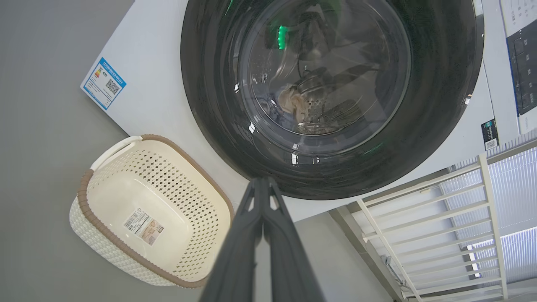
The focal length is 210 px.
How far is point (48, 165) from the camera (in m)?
0.362
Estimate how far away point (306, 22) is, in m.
0.343
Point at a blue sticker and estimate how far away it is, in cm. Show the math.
Location: (105, 84)
Edges: (91, 74), (118, 94)
Size in pixels = √((118 - 91)² + (94 - 74)²) = 34 px
Physical size ≈ 7.0 cm
Distance from the camera = focal length · physical size / size in pixels = 210 · 7.0 / 34 = 43.2 cm
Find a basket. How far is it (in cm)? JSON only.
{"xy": [152, 212], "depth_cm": 47.6}
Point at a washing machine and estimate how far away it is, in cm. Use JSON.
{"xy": [336, 95], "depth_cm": 40.3}
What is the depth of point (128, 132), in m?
0.494
